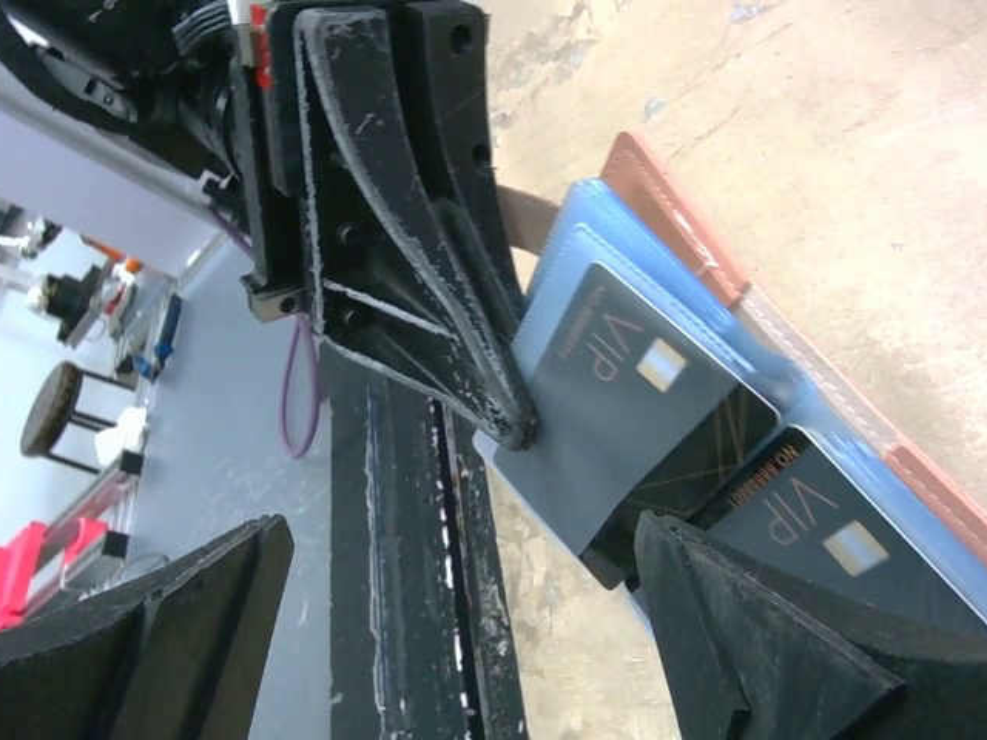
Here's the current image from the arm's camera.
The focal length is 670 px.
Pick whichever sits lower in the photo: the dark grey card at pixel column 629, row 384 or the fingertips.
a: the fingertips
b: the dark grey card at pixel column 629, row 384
a
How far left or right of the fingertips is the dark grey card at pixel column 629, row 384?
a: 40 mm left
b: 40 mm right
b
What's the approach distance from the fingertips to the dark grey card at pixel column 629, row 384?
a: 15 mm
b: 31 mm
b
